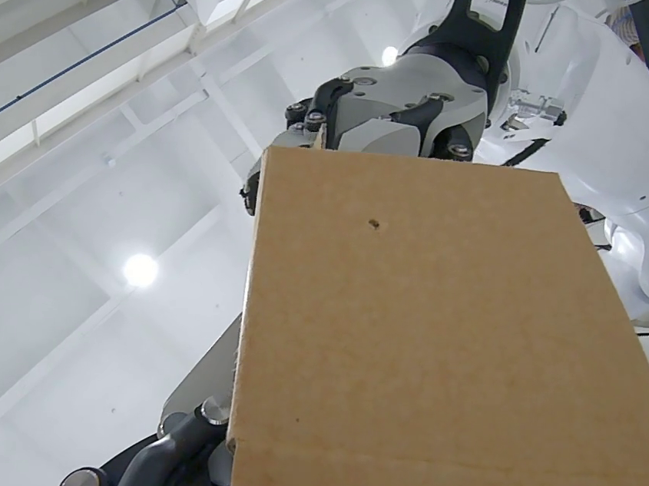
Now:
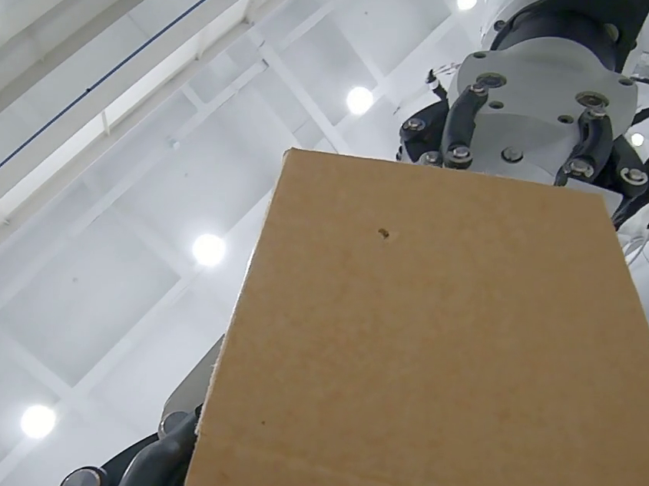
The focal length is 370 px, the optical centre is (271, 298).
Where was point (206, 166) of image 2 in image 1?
[142, 186]
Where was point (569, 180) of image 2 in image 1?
hidden
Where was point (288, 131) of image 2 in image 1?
[226, 160]
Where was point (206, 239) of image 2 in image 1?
[139, 259]
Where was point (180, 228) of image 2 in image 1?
[111, 246]
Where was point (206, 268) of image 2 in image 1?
[137, 289]
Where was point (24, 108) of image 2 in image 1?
out of view
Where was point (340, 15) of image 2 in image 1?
[282, 55]
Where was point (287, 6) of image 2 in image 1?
[232, 40]
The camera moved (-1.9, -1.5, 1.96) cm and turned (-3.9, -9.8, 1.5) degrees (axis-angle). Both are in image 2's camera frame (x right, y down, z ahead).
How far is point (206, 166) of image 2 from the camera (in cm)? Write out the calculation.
Match in image 1: (142, 186)
Lens distortion: small
Corrected for the turn = (142, 186) rotated by (3.9, 9.8, -1.5) degrees = (204, 166)
Shift in x = 204 - 206 = -2 px, too small to triangulate
Depth: about 360.0 cm
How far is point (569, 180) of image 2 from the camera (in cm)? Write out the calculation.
Match in image 1: hidden, so can't triangulate
Depth: about 11.8 cm
